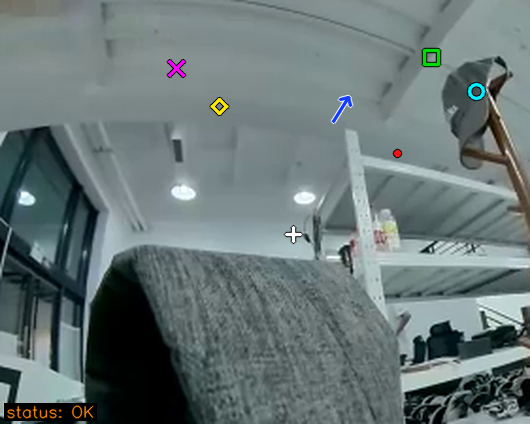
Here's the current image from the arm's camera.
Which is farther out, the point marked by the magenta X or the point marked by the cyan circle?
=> point marked by the magenta X
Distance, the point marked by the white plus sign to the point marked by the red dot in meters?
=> 3.98
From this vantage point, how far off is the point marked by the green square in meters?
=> 1.48
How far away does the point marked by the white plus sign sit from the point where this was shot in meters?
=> 6.18
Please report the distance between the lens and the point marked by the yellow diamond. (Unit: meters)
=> 2.03
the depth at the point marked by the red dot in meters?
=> 2.37
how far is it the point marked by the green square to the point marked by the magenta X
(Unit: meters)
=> 1.53
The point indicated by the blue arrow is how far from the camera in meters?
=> 2.03
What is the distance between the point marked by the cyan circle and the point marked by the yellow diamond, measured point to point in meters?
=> 1.77
